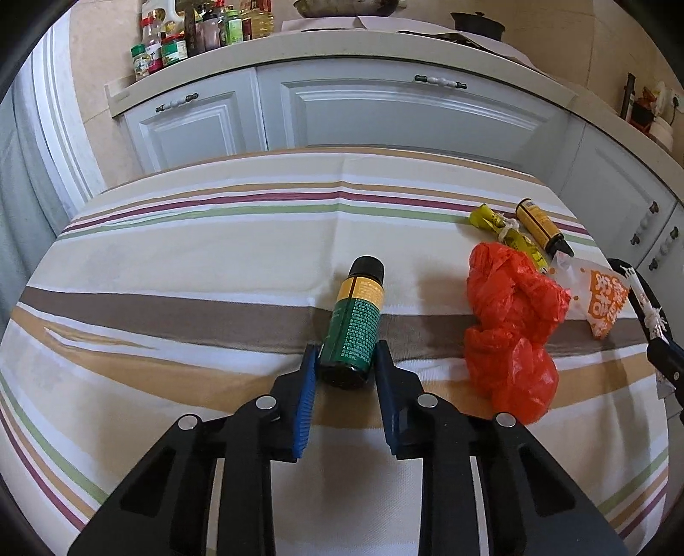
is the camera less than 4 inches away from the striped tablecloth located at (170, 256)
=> no
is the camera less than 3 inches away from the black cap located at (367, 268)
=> no
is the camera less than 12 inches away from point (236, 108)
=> no
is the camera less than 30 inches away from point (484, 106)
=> yes
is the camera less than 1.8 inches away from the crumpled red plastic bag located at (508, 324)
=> no
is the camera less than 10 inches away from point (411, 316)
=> yes
